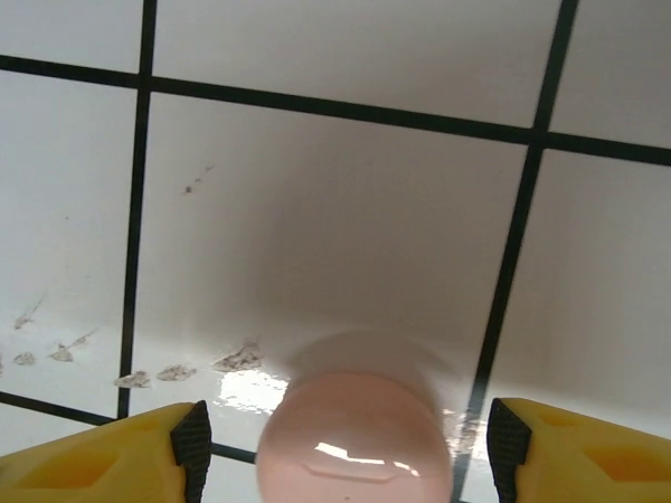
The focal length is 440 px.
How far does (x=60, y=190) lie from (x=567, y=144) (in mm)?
133

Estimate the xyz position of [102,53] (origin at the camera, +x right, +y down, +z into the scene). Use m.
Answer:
(-0.061, -0.052, 0.115)

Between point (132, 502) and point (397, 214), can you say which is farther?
point (397, 214)

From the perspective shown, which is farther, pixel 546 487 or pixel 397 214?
pixel 397 214

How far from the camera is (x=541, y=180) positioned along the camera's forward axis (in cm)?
10.5

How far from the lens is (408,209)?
11.0cm

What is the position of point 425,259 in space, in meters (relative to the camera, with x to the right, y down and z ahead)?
(0.023, 0.002, 0.111)

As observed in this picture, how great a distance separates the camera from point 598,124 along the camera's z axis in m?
0.101

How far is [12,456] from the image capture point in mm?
68

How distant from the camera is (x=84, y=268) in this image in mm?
126

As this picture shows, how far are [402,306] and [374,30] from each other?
0.068m

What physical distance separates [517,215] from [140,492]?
0.313 ft

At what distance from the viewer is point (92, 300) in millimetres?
127

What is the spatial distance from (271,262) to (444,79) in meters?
0.062

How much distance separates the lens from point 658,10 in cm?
9.6

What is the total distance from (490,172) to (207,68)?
0.075 m

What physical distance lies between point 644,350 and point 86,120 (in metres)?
0.156

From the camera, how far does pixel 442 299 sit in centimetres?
11.2

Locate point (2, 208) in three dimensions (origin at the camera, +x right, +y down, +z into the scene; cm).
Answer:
(-9.6, -1.2, 12.7)

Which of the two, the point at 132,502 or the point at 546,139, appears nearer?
the point at 132,502

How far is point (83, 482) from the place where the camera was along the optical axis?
7.1cm
